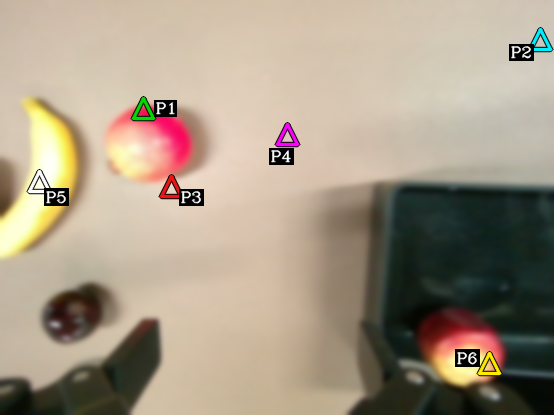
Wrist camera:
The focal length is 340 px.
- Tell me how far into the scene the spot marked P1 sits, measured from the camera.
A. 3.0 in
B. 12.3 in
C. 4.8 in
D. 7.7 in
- B.
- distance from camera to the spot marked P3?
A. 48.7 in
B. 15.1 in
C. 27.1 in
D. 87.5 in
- B.
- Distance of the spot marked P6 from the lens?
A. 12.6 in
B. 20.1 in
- A.
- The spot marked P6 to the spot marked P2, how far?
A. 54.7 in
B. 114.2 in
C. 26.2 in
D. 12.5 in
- D.
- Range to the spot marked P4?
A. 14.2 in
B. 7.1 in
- A.
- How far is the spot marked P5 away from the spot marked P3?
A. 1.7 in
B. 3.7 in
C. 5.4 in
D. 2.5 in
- C.
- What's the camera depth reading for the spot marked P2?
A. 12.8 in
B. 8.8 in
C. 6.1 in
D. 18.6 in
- A.
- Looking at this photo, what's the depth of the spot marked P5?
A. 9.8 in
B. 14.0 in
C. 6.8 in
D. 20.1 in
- B.
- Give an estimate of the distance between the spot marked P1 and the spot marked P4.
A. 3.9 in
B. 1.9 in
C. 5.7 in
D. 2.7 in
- C.
